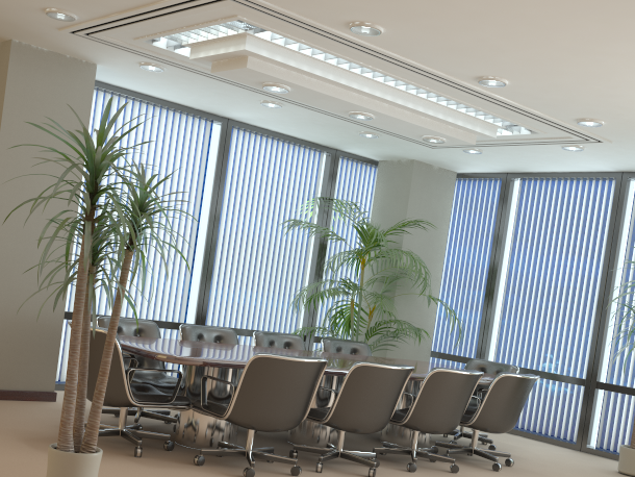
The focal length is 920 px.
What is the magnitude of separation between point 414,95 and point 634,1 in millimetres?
2946

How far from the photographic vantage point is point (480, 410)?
25.3 ft

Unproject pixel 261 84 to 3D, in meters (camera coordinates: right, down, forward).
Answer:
(-0.44, -1.20, 7.36)

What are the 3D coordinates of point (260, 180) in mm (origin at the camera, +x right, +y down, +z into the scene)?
(-651, -654, 10616)

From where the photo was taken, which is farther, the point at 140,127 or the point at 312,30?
the point at 140,127

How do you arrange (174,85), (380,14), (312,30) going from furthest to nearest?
(174,85) → (312,30) → (380,14)

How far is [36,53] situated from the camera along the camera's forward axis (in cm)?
796

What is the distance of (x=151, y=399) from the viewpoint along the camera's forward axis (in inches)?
250

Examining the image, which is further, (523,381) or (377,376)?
(523,381)

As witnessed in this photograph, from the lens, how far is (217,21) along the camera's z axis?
6411 millimetres

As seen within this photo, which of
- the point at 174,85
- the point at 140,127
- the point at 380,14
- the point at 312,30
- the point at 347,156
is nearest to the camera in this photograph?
the point at 380,14

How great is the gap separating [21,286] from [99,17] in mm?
2525

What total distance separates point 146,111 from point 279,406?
14.7 feet

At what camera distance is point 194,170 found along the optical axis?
9.95 m

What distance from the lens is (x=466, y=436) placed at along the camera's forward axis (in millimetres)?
9042

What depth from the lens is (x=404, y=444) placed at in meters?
8.36

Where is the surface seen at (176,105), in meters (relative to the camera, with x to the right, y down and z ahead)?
(-1.46, -1.36, 9.66)

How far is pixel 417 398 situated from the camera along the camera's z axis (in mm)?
7121

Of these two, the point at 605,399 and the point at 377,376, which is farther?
the point at 605,399

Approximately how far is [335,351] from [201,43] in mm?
3628

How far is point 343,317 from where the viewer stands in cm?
1063

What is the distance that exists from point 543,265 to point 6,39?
6251 mm

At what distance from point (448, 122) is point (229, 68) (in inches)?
85.6
